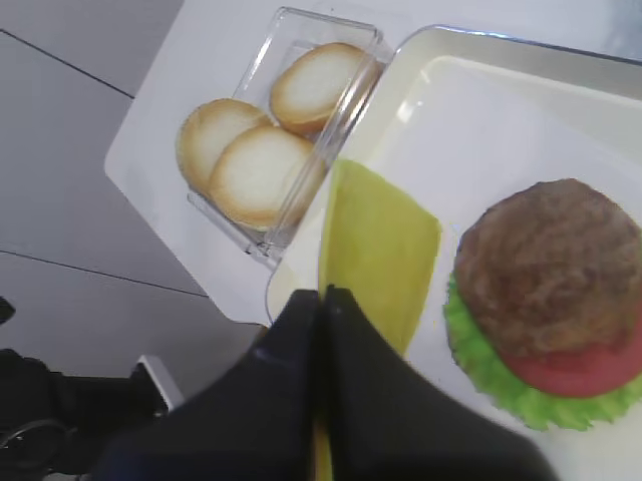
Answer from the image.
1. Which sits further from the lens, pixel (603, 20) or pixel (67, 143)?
pixel (67, 143)
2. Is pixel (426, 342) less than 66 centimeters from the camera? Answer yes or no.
yes
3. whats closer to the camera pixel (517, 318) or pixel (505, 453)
pixel (505, 453)
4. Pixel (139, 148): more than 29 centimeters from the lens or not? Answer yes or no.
yes
